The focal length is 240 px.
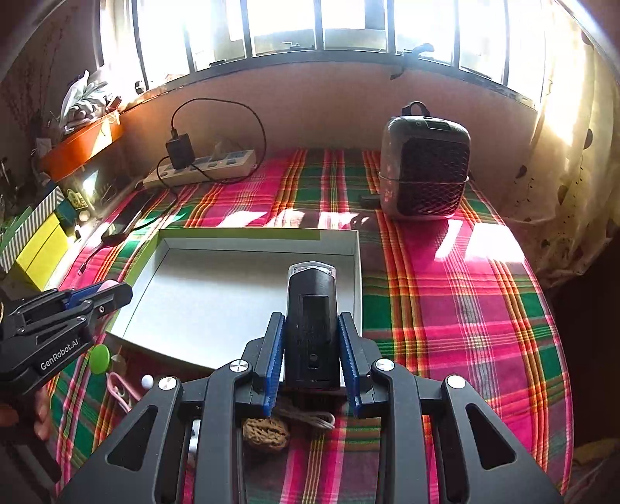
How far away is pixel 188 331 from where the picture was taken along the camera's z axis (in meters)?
0.20

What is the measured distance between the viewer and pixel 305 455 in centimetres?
12.8

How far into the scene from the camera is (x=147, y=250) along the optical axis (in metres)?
0.24

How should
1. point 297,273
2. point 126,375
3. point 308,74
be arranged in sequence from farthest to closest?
point 308,74 > point 126,375 > point 297,273

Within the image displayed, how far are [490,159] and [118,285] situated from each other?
0.70m

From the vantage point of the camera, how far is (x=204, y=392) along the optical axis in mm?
66

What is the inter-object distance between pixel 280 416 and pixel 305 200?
27.2cm

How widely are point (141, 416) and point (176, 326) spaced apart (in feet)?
0.58

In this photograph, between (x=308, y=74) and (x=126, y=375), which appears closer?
(x=126, y=375)

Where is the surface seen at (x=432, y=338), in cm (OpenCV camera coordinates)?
(10.8, 6.8, 18.0)

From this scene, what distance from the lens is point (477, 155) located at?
0.41 meters

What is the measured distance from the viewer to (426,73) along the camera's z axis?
31.0 centimetres

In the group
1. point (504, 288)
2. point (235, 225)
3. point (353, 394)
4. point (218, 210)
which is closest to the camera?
point (353, 394)

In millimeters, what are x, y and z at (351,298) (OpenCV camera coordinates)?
(40, 35, 214)

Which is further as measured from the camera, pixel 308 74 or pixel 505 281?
pixel 308 74

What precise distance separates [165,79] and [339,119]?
0.48 meters

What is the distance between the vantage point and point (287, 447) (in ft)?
0.43

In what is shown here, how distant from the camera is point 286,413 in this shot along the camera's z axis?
140 mm

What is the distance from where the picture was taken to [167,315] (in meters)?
0.21

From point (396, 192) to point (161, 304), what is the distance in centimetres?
29.1

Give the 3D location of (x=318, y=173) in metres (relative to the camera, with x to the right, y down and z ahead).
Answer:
(0.017, -0.149, 0.391)

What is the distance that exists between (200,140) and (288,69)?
0.846 feet

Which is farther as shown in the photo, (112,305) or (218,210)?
(218,210)
